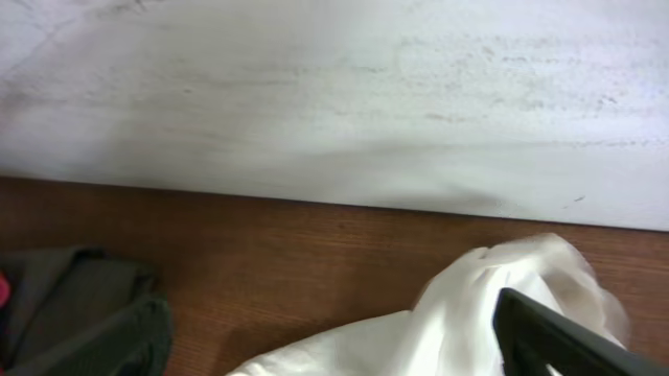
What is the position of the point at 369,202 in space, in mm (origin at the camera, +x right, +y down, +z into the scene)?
(24, 10, 245)

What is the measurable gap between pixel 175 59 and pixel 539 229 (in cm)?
23.1

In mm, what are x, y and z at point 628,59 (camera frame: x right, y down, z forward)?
(91, -41, 105)

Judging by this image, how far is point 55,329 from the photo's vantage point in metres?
0.214

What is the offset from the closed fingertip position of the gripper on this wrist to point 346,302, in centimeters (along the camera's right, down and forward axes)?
(0.8, 4.2, 13.2)

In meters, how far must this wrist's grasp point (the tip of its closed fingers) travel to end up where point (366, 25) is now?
0.089

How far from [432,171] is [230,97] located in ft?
0.371

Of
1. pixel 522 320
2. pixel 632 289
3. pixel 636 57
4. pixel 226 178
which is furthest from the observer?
pixel 226 178

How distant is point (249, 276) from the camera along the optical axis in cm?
25.0

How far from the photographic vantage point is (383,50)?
0.390ft

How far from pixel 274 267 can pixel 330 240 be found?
1.81 inches

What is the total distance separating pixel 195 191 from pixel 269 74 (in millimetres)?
188

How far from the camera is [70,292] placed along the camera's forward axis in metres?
0.229

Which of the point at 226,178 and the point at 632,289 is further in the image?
the point at 226,178

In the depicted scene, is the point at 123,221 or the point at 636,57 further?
the point at 123,221

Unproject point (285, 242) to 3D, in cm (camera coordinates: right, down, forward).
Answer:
(-3.7, 4.1, 25.6)

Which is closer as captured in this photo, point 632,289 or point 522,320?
point 522,320

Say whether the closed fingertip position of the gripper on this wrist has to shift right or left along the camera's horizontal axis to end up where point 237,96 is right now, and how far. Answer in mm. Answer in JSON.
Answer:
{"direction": "left", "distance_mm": 45}

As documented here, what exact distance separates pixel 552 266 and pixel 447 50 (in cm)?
15.3

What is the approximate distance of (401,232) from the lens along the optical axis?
240 millimetres

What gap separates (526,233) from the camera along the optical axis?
0.220 m

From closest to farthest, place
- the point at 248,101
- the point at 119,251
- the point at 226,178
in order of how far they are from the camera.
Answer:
the point at 248,101, the point at 226,178, the point at 119,251

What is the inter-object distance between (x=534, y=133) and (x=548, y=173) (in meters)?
0.038

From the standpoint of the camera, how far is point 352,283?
0.231 meters

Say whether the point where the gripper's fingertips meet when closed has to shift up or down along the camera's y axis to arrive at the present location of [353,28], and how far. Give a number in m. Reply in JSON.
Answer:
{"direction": "up", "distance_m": 0.087}

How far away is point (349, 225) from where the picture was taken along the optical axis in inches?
9.87

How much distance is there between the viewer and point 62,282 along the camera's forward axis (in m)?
0.233
